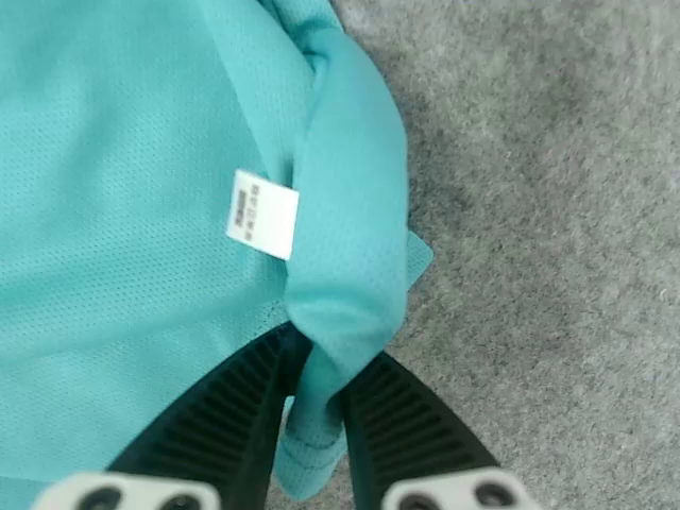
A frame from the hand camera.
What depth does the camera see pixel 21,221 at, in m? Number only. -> 0.123
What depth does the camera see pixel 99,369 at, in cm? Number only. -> 13.8
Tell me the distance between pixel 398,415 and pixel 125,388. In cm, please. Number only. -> 8.7
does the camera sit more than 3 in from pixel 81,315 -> Yes.
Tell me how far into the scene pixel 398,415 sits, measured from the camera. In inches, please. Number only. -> 3.8
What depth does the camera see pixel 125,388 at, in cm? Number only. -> 14.1
